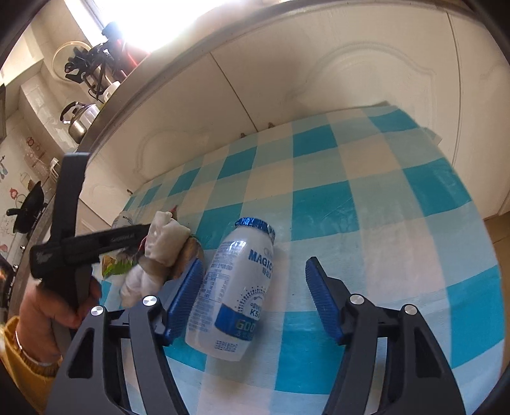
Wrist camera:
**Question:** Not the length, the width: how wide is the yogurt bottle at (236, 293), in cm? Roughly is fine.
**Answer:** 4 centimetres

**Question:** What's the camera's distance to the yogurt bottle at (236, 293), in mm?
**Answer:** 102 millimetres

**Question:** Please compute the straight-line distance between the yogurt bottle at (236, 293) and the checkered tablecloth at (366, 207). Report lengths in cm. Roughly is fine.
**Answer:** 12 centimetres

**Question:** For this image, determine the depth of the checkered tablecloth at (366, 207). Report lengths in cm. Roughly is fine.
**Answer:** 14 centimetres

